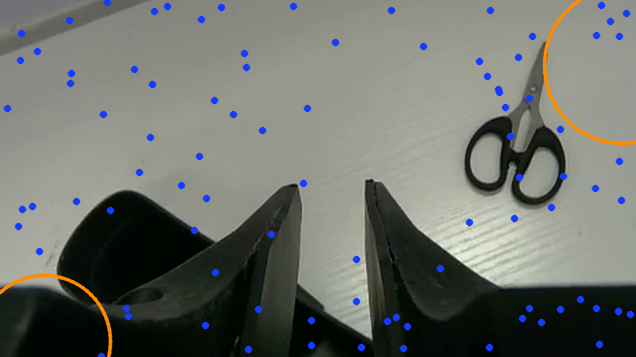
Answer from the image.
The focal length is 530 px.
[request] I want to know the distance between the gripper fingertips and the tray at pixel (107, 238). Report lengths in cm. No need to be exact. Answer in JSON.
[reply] {"value_cm": 15}
